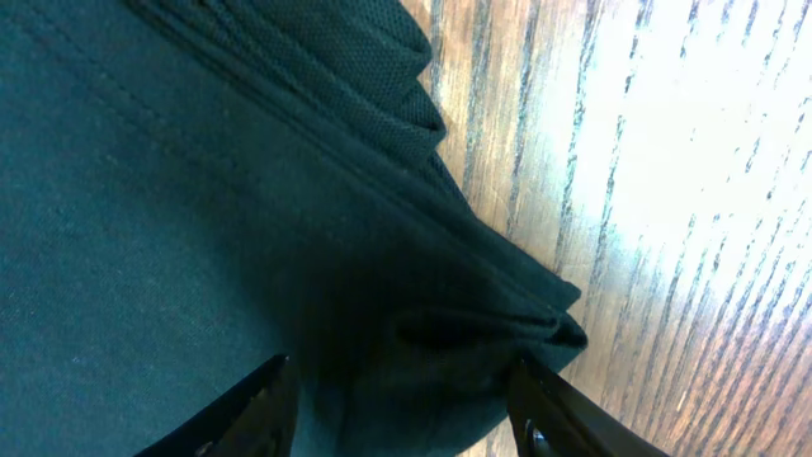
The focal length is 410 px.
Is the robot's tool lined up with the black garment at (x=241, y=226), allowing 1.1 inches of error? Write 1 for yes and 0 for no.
0

